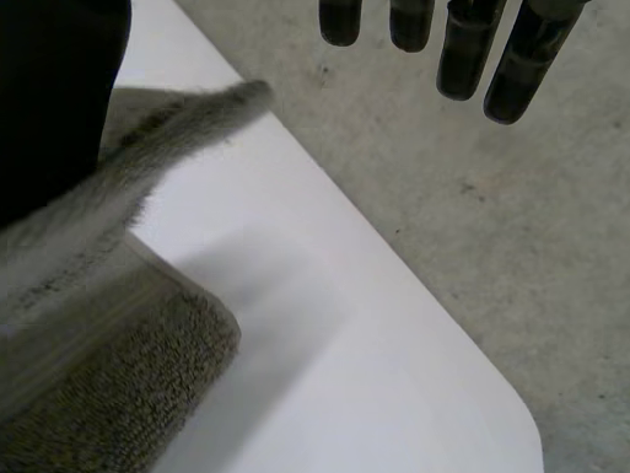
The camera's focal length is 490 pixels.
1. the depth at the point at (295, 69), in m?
Somewhere near 0.550m.
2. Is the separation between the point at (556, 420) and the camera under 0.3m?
no
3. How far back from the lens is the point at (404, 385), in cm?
I'd say 37.6cm.
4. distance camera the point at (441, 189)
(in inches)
20.5in from the camera.
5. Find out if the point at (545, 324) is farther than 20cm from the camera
yes
